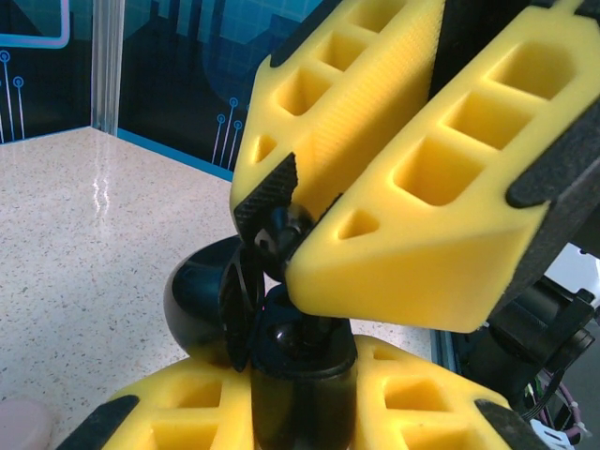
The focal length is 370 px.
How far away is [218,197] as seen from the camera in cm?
62.9

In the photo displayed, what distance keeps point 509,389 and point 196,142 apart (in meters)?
0.669

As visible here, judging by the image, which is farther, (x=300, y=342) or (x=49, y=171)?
(x=49, y=171)

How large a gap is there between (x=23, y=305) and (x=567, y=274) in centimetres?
50.1

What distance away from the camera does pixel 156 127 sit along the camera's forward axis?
768 millimetres

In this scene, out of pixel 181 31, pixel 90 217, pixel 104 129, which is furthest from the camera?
pixel 104 129

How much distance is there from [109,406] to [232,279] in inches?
1.12

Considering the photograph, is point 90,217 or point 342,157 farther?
point 90,217

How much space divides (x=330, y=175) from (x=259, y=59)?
648 millimetres

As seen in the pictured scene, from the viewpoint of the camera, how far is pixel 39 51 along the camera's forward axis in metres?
0.604

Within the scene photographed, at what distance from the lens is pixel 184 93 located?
72.0 centimetres

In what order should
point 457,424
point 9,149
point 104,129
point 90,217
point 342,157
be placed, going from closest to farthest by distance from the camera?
point 457,424
point 342,157
point 90,217
point 9,149
point 104,129

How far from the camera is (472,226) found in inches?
1.94

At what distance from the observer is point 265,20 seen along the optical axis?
0.625 m

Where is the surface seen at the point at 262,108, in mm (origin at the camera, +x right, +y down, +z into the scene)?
(-8, -24, 75)

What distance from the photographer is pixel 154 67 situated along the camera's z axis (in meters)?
0.715

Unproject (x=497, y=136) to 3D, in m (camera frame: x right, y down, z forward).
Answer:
(0.032, -0.014, 0.059)

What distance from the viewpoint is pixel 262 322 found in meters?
0.071

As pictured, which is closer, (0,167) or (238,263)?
(238,263)

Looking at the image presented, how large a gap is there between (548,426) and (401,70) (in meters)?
0.480

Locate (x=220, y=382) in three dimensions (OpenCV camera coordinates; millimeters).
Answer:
(-14, 29, 66)

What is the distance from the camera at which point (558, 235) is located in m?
0.061
